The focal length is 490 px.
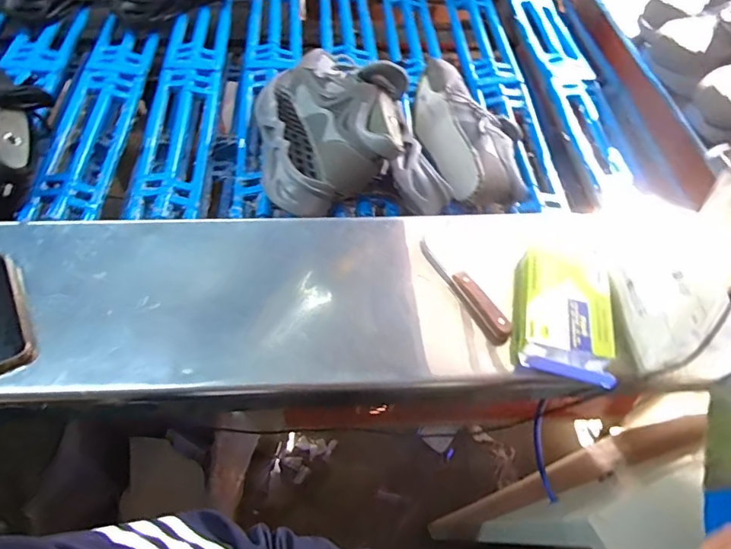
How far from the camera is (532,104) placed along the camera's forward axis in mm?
905

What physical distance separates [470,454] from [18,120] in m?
1.06

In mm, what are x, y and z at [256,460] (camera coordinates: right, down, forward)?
(-241, 409, 1074)

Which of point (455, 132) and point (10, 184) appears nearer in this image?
point (10, 184)

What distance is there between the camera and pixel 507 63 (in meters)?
0.97

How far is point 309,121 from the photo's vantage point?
0.71 meters

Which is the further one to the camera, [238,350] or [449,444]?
[449,444]

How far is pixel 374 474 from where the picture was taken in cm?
118.4

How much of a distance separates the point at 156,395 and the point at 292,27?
0.80 meters

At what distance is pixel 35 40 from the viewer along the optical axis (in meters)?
0.89

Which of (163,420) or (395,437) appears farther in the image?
(395,437)

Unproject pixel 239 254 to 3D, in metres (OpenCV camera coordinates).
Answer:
(-0.153, -0.024, 0.592)

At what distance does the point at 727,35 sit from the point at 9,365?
105.9cm

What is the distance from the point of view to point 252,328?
1.803ft

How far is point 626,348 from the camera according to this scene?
539 mm

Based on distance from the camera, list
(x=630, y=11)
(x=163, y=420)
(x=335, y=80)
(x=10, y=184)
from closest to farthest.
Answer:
(x=10, y=184)
(x=335, y=80)
(x=163, y=420)
(x=630, y=11)

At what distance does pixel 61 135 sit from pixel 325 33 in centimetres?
53.0

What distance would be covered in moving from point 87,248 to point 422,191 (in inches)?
16.89

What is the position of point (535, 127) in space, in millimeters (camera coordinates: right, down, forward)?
(299, -258, 879)

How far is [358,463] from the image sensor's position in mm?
1191

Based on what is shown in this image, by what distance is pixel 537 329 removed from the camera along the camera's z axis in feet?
1.74

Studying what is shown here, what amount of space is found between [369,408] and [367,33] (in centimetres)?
74.8

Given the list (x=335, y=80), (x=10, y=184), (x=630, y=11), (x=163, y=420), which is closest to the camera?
(x=10, y=184)
